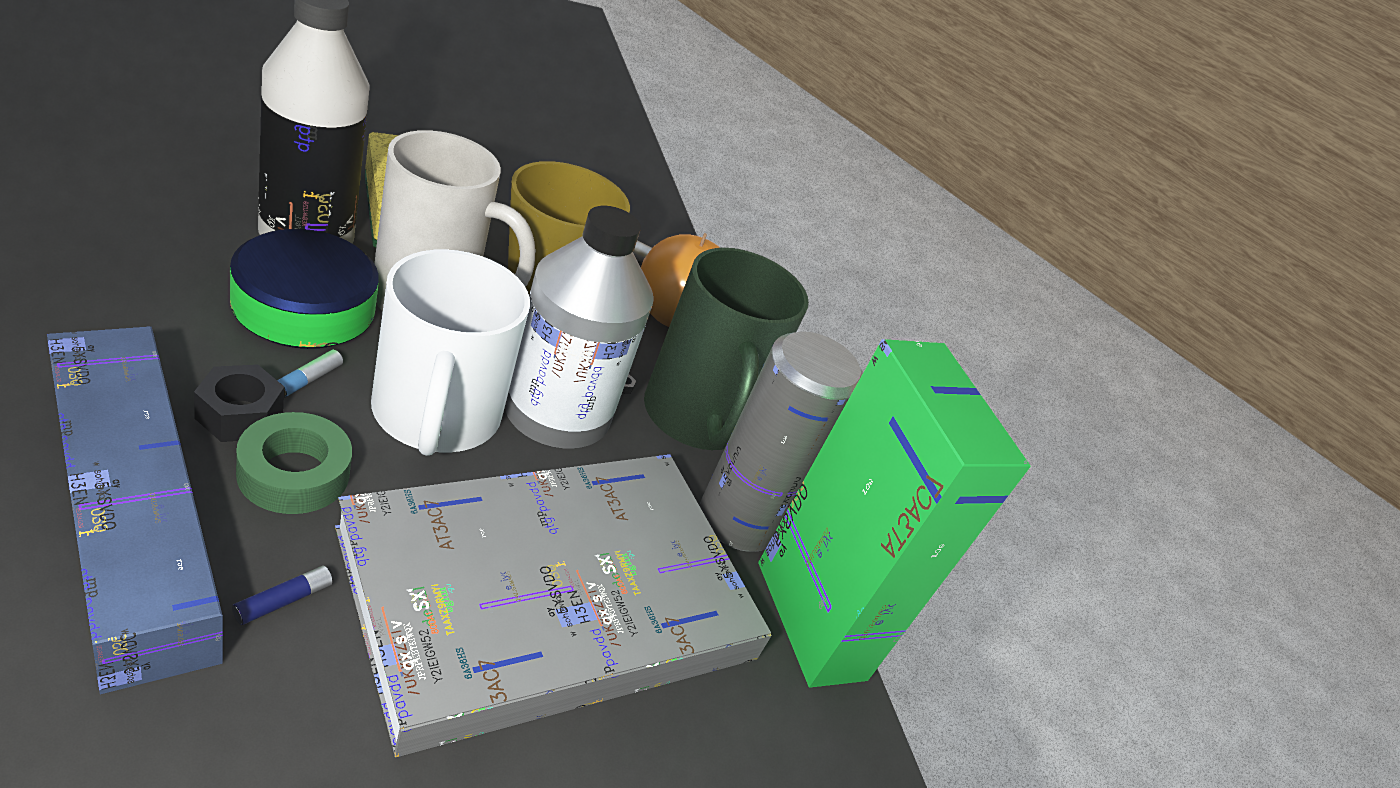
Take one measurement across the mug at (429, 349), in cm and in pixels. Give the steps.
True span ~ 7.4 cm
Edge pixels: (379, 337), (513, 370)
Span in pixels = sqrt((513 - 379)**2 + (370 - 337)**2) = 138 px
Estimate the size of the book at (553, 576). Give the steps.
True span ~ 19.3 cm
Edge pixels: (362, 628), (715, 534)
Span in pixels = sqrt((715 - 362)**2 + (628 - 534)**2) = 365 px
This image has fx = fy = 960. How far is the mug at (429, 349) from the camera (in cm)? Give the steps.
Depth = focal length * true span / span in pixels = 960 * 7.4 / 138 = 51.5 cm
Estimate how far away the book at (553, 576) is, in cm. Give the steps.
Depth = focal length * true span / span in pixels = 960 * 19.3 / 365 = 50.8 cm
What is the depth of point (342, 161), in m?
0.613
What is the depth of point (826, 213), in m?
2.498
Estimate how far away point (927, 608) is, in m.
1.545
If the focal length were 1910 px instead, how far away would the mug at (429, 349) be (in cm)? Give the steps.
Depth = focal length * true span / span in pixels = 1910 * 7.4 / 138 = 102.4 cm
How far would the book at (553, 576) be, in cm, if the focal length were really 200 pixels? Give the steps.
Depth = focal length * true span / span in pixels = 200 * 19.3 / 365 = 10.6 cm
